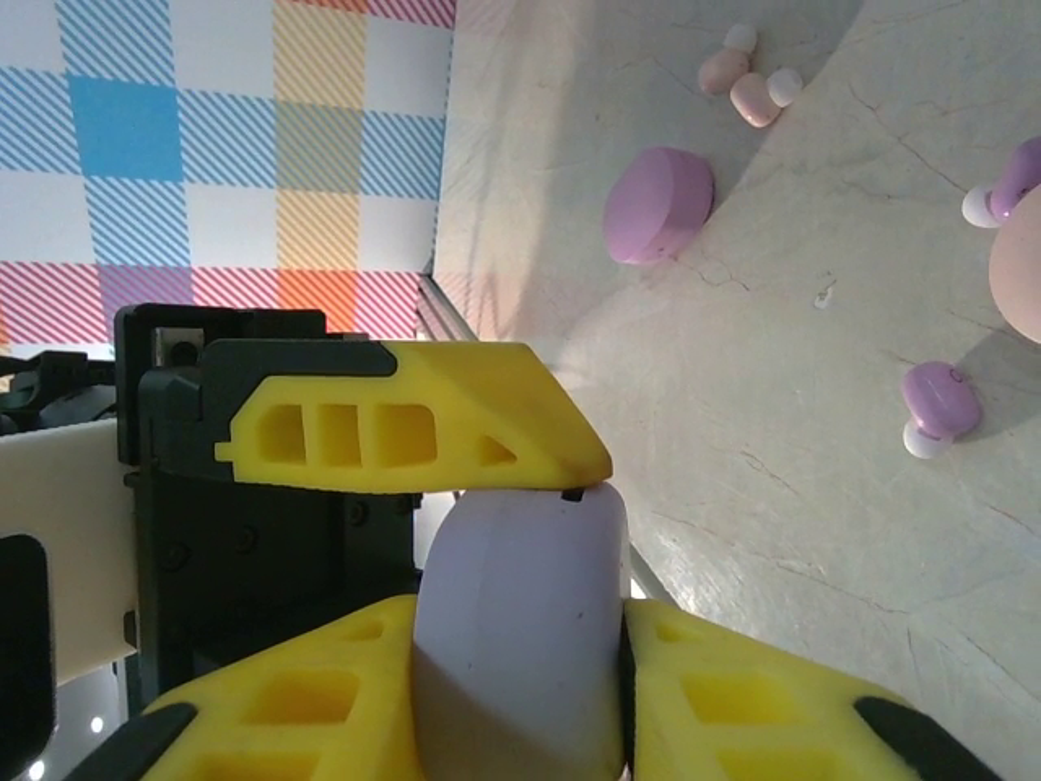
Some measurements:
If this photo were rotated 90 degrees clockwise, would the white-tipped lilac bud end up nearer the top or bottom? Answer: bottom
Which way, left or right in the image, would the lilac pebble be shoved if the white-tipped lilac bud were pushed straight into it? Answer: left
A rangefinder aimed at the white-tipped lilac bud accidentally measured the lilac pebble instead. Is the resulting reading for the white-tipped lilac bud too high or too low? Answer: too high
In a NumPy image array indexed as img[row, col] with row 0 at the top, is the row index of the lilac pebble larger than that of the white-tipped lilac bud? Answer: no
